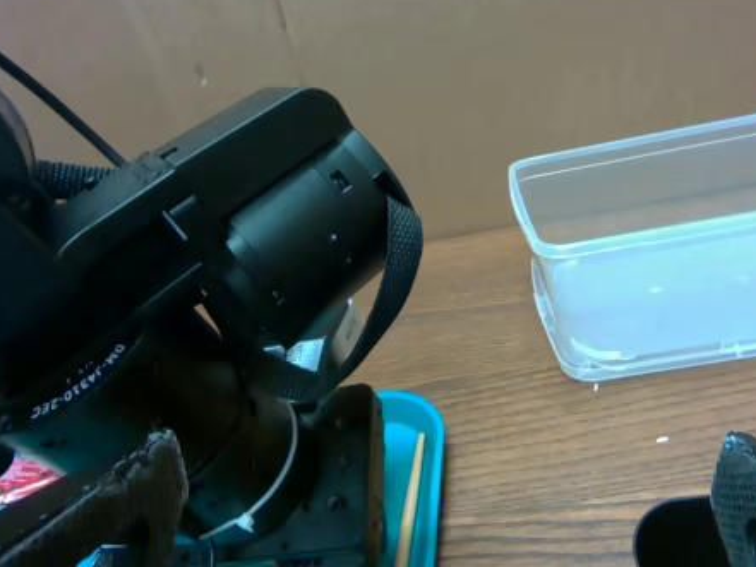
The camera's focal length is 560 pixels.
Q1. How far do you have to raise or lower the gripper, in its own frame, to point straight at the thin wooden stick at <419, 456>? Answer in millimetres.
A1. 178 mm down

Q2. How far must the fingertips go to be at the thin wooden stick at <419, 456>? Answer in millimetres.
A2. around 256 mm

